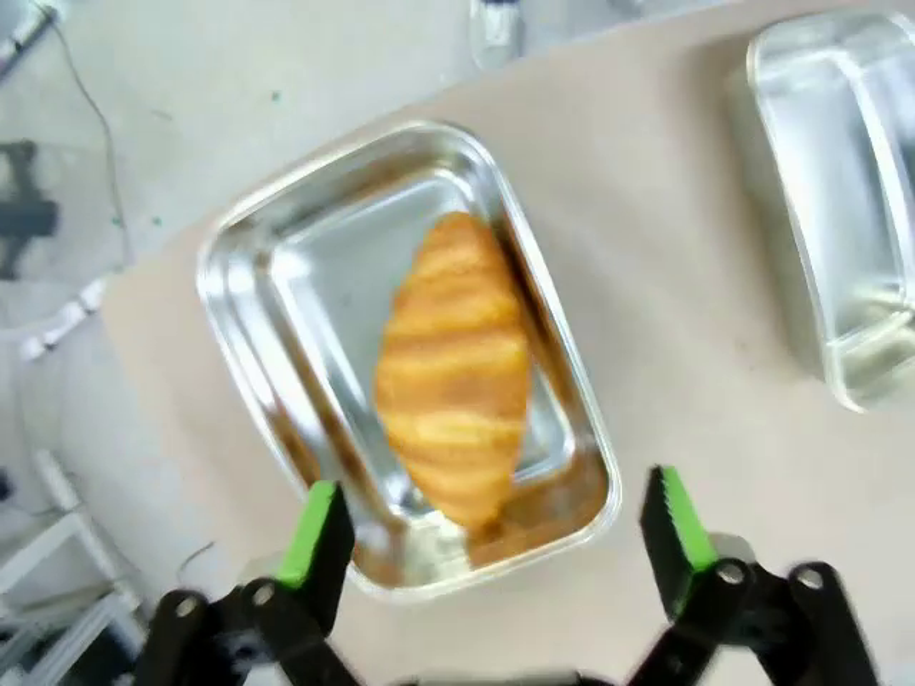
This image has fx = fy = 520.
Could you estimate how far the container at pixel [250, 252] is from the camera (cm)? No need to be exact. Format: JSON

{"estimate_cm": 22}

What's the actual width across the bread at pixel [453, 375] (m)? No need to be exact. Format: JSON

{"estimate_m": 0.06}

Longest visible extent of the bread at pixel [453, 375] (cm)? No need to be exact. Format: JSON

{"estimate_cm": 13}

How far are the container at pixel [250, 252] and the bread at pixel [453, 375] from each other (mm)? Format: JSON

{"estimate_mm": 105}

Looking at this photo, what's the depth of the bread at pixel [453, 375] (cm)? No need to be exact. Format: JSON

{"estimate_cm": 20}

